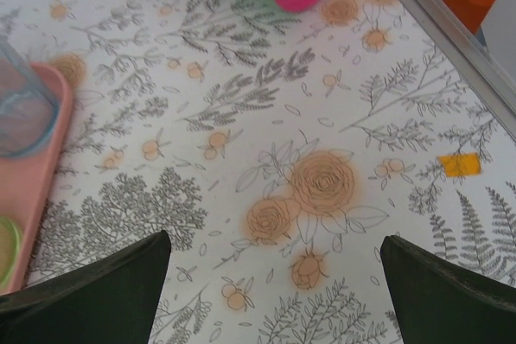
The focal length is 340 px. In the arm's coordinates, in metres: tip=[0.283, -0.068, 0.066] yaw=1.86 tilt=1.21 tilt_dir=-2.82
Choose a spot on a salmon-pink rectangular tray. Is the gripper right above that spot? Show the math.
Salmon-pink rectangular tray: at (26, 176)
Going straight down, the gripper lands at: (285, 263)
Offset right in the picture ≈ -0.178 m
Offset up in the picture ≈ 0.060 m
Picture right, in the arm's axes = (cos(yaw), sin(yaw)) = (cos(1.86), sin(1.86)) = (-0.285, 0.958)
Picture up, in the arm's axes = (-sin(yaw), cos(yaw)) = (-0.958, -0.285)
Move = offset right × picture right + offset up × picture up = -0.178 × (-0.285, 0.958) + 0.060 × (-0.958, -0.285) = (-0.007, -0.188) m
New position = tip + move = (0.283, -0.068) + (-0.007, -0.188) = (0.276, -0.256) m
Length of the move = √((-0.007)² + (-0.188)²) = 0.188 m
Lined up (within 0.02 m)? 0.188 ≥ 0.02, so no
